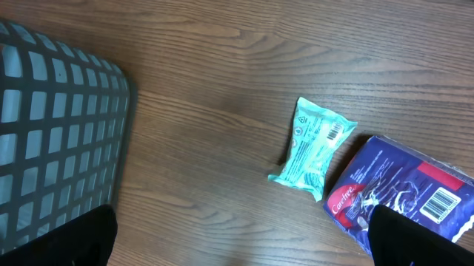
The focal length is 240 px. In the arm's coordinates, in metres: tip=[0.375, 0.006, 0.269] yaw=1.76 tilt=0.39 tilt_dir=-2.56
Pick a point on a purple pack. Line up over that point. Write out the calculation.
Purple pack: at (394, 177)
Going straight down, the gripper lands at: (265, 139)
Gap right in the image: about 0.149 m
Gap up in the image: about -0.030 m
Image right, in the arm's axes = (cos(yaw), sin(yaw)) = (cos(1.76), sin(1.76)) = (-0.188, 0.982)
Image up, in the arm's axes = (-sin(yaw), cos(yaw)) = (-0.982, -0.188)
Move = gap right * image right + gap up * image up = 0.149 * (-0.188, 0.982) + (-0.030) * (-0.982, -0.188) = (0.001, 0.152) m
Goal = tip + move = (0.375, 0.006) + (0.001, 0.152) = (0.376, 0.158) m
Distance to move = sqrt(0.001^2 + 0.152^2) = 0.152 m
Lined up already (within 0.02 m)? 0.152 >= 0.02, so no
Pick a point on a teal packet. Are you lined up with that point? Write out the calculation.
Teal packet: at (323, 128)
Going straight down, the gripper lands at: (265, 139)
Gap right in the image: about 0.079 m
Gap up in the image: about 0.019 m
Image right, in the arm's axes = (cos(yaw), sin(yaw)) = (cos(1.76), sin(1.76)) = (-0.188, 0.982)
Image up, in the arm's axes = (-sin(yaw), cos(yaw)) = (-0.982, -0.188)
Move = gap right * image right + gap up * image up = 0.079 * (-0.188, 0.982) + 0.019 * (-0.982, -0.188) = (-0.034, 0.074) m
Goal = tip + move = (0.375, 0.006) + (-0.034, 0.074) = (0.341, 0.080) m
Distance to move = sqrt((-0.034)^2 + 0.074^2) = 0.081 m
Lined up (within 0.02 m)? 0.081 >= 0.02, so no
